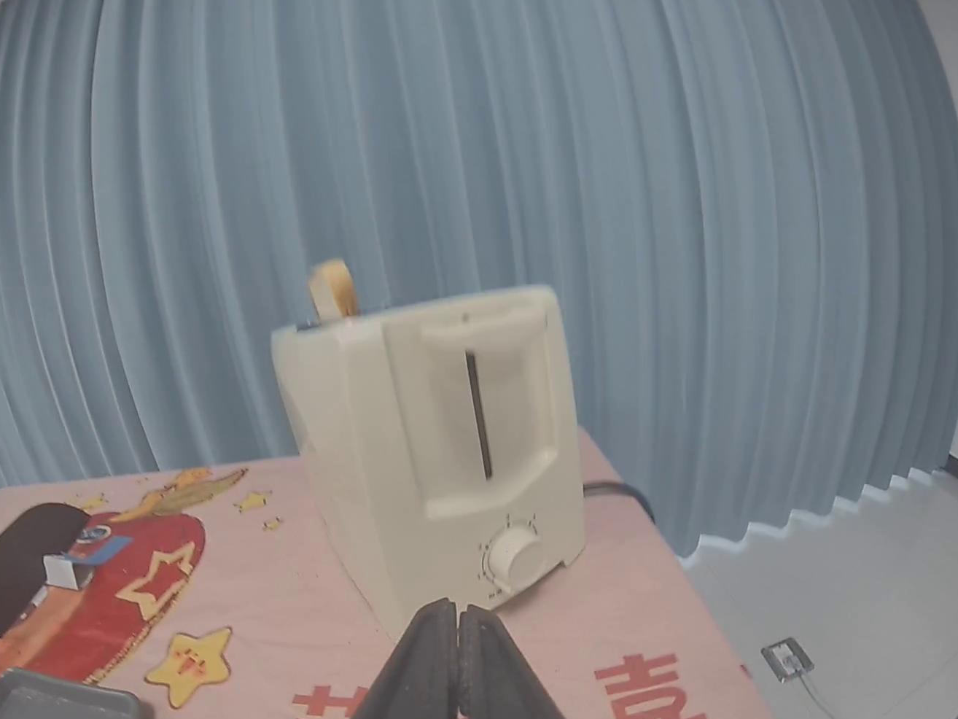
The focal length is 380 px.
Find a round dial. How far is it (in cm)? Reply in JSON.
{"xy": [517, 552], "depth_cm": 16.8}
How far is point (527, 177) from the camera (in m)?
0.668
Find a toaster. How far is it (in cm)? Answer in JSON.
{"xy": [434, 424], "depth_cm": 15.4}
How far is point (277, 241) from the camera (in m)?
0.719
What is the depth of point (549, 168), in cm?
64.0
